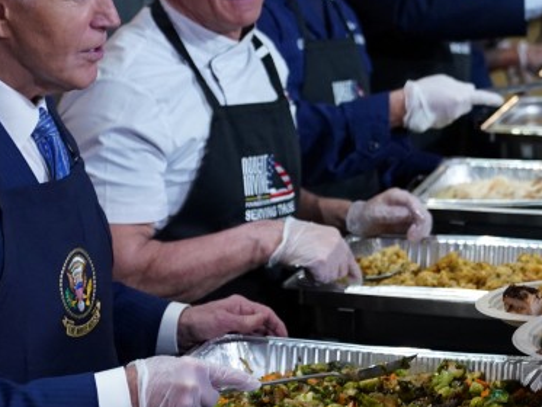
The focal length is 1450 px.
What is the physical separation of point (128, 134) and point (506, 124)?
1712 millimetres

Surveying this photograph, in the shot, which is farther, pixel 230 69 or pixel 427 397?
pixel 230 69

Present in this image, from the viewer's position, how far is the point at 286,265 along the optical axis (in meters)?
2.65

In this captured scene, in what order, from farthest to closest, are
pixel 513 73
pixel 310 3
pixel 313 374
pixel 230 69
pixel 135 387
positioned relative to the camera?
pixel 513 73 > pixel 310 3 > pixel 230 69 > pixel 313 374 > pixel 135 387

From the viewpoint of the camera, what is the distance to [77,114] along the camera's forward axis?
2563 millimetres

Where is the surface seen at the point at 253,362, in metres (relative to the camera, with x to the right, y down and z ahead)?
(-0.03, 0.25, 2.33)

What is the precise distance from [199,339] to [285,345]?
139mm

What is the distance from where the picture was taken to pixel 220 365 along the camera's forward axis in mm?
2033

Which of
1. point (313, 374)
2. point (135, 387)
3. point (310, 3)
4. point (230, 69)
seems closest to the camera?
point (135, 387)

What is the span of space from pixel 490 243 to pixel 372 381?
33.4 inches

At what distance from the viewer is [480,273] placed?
2.77 meters

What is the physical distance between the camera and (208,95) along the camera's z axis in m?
2.68

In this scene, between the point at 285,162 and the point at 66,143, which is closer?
the point at 66,143

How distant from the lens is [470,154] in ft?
13.7

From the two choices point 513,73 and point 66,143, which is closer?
point 66,143

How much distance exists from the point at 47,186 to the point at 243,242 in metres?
0.69

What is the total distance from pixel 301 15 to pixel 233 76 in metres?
0.61

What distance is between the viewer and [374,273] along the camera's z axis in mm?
2803

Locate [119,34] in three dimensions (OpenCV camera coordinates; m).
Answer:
(-0.27, -0.31, 2.69)

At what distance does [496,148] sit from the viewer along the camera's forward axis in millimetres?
4001

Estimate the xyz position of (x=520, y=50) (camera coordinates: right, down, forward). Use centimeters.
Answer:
(83, -51, 476)

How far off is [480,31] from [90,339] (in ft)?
6.84

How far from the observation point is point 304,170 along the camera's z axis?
10.4ft
